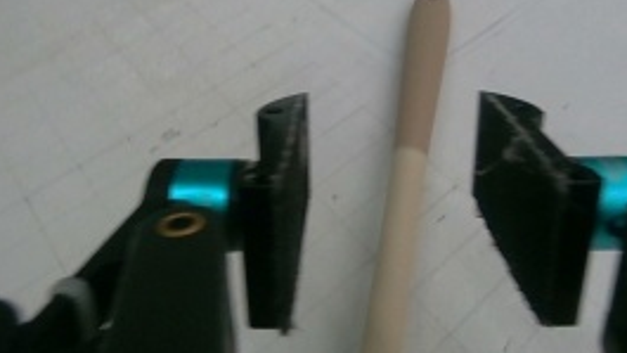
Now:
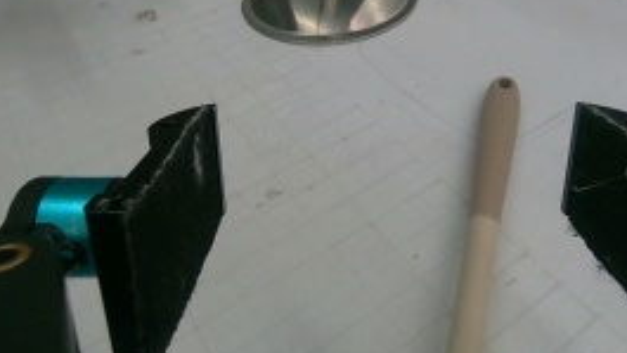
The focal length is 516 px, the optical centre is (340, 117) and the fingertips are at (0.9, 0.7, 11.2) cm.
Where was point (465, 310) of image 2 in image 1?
[388, 256]
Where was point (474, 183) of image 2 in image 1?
[399, 110]
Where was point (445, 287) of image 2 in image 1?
[368, 231]
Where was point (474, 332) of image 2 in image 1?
[399, 280]
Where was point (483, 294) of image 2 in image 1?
[410, 237]
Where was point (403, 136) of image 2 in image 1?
[320, 58]
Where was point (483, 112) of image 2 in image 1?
[410, 27]
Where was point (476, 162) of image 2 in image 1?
[402, 84]
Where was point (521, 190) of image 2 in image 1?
[452, 113]
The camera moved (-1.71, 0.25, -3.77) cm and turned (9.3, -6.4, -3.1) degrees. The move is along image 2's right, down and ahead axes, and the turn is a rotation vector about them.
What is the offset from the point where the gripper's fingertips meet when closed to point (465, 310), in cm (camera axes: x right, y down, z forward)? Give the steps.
Same point in image 1: (388, 256)
Lens distortion: small
Without the rotation = (388, 256) rotated by (-9.3, 6.4, 3.1) degrees = (441, 358)
Shift in y = 358 - 310 = 48 px
Pixels from centre = 358 - 117 = 241 px
Depth = (focal length · move down - pixels from centre · move ahead) / shift = (516 · 0.25 - 241 · (-3.77)) / 48 = (129 - (-908.57)) / 48 = 1037.57 / 48 = 21.6 cm
Right of the camera = (x - centre x) · depth / focal length = (465 - 340) · 21.6 / 516 = 5.2 cm
Down from the camera = (y - centre y) · depth / focal length = (310 - 117) · 21.6 / 516 = 8.1 cm
From the fingertips = (right, down, depth) - fingertips = (5.2, 8.1, 21.6) - (0.9, 0.7, 11.2) = (4.3, 7.4, 10.4) cm
Between the fingers? no
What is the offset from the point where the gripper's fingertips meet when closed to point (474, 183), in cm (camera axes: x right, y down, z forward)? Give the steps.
Same point in image 1: (399, 110)
Lens distortion: small
Without the rotation = (399, 110) rotated by (-9.3, 6.4, 3.1) degrees = (458, 200)
Shift in y = 200 - 183 = 17 px
Pixels from centre = 200 - 117 = 83 px
Depth = (focal length · move down - pixels from centre · move ahead) / shift = (516 · 0.25 - 83 · (-3.77)) / 17 = (129 - (-312.91)) / 17 = 441.91 / 17 = 26.0 cm
Right of the camera = (x - centre x) · depth / focal length = (474 - 340) · 26.0 / 516 = 6.8 cm
Down from the camera = (y - centre y) · depth / focal length = (183 - 117) · 26.0 / 516 = 3.3 cm
From the fingertips = (right, down, depth) - fingertips = (6.8, 3.3, 26.0) - (0.9, 0.7, 11.2) = (5.9, 2.6, 14.8) cm
Between the fingers? no
